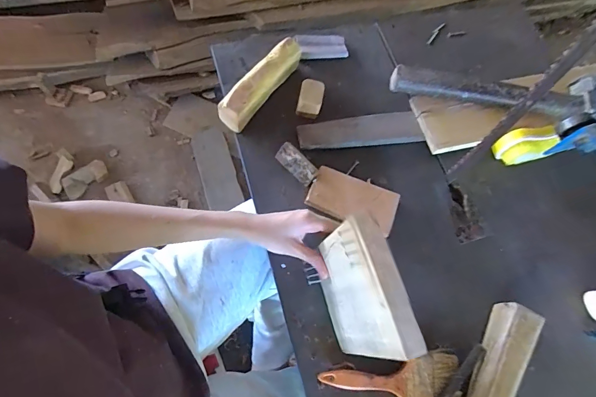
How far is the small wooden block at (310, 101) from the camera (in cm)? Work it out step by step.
Edges: (315, 80), (306, 118)
Physical span ≈ 6.5 cm
Span in pixels = √((315 - 306)² + (118 - 80)²) = 39 px
Focal length ≈ 360 px
Depth = focal length × physical span / span in pixels = 360 × 6.5 / 39 = 60.0 cm
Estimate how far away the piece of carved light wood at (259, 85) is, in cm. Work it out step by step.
Edges: (297, 41), (224, 124)
Physical span ≈ 18.0 cm
Span in pixels = √((297 - 224)² + (124 - 41)²) = 111 px
Depth = focal length × physical span / span in pixels = 360 × 18.0 / 111 = 58.4 cm
